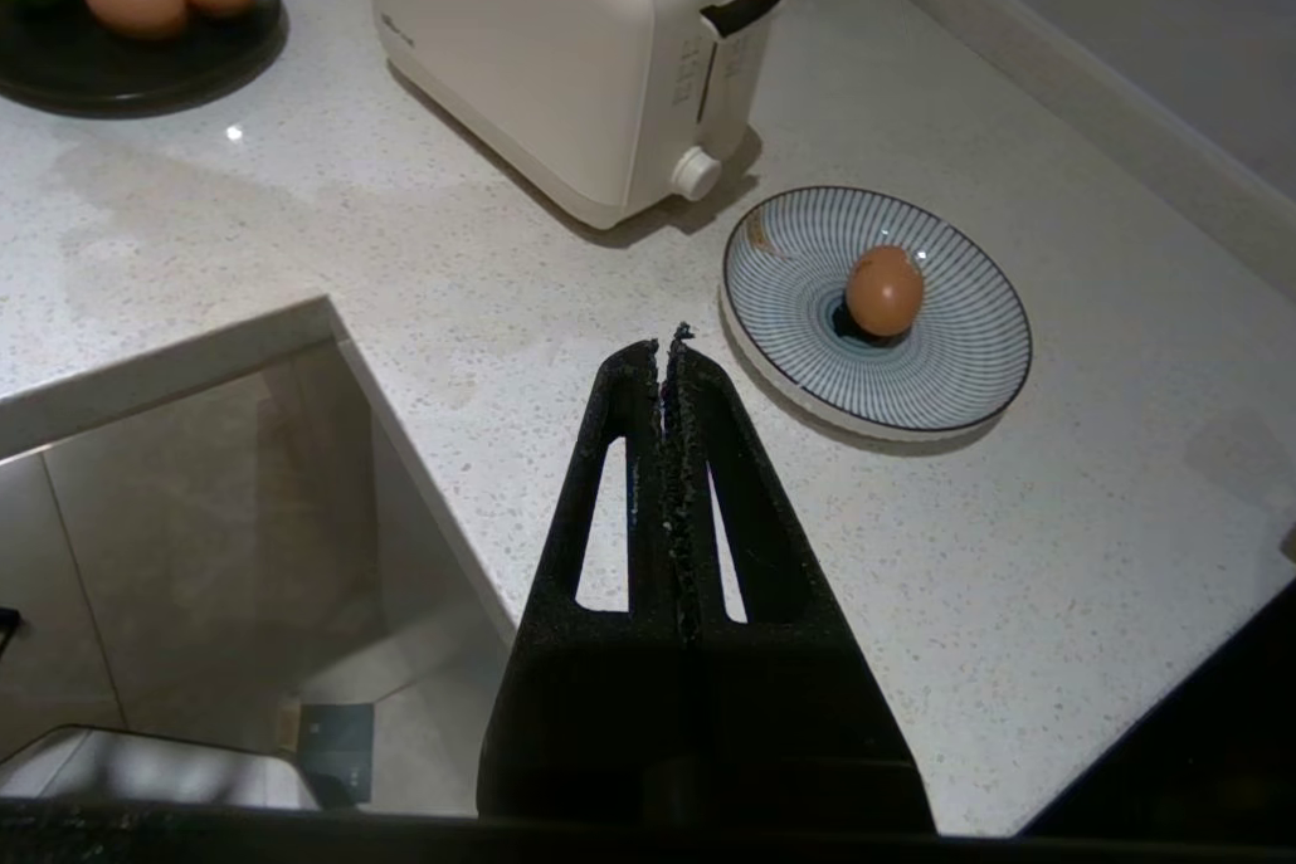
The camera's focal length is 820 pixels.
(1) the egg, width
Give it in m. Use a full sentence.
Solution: The breadth of the egg is about 0.04 metres.
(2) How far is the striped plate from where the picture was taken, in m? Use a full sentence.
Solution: The depth of the striped plate is 0.46 metres.
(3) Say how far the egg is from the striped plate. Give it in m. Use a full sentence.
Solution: The straight-line distance between the egg and the striped plate is 0.06 metres.
